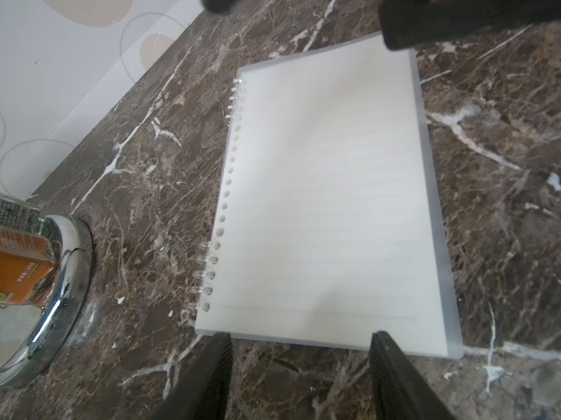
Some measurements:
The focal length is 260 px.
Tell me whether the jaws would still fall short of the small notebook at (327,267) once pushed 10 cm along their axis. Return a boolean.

false

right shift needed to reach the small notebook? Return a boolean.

true

